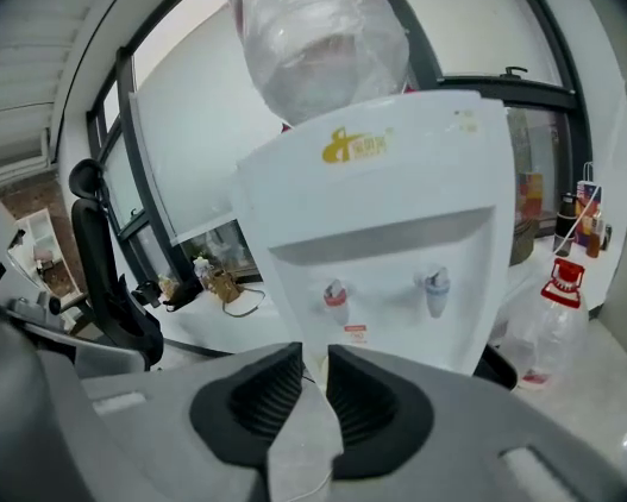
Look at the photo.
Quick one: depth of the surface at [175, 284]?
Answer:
1201 millimeters.
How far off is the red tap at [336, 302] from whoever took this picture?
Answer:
191 millimeters.
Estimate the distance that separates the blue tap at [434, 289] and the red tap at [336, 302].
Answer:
103 millimeters.
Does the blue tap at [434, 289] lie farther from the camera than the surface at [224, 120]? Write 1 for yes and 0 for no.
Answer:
0
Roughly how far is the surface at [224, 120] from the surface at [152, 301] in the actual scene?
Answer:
1364 millimeters.
